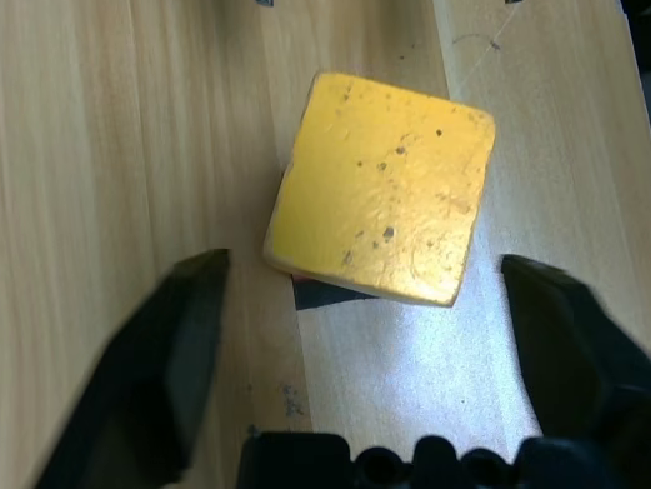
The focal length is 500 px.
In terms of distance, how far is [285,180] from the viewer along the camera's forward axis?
0.094 m

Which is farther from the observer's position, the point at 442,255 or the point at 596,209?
the point at 596,209

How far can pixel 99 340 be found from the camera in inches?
8.11

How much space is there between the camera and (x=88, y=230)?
8.33 inches

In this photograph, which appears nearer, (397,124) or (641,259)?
(397,124)

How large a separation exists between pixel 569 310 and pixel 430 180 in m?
0.035

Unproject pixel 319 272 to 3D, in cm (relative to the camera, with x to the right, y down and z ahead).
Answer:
(-0.1, 0.5, 9.2)

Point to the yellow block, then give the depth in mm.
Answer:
(381, 188), 94 mm

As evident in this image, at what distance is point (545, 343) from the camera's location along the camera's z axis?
0.097m

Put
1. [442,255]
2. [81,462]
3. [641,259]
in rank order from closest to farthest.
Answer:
[81,462] → [442,255] → [641,259]

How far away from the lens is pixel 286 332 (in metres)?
0.209

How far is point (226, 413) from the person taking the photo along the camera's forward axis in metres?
0.204

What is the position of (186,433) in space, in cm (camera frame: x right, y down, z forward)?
(-2.5, 3.4, 8.8)

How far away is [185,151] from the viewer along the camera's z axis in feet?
0.713

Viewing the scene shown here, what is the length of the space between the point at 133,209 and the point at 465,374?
0.524 feet

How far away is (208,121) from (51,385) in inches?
5.09

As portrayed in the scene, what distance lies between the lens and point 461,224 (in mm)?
92

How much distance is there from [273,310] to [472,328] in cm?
8.7
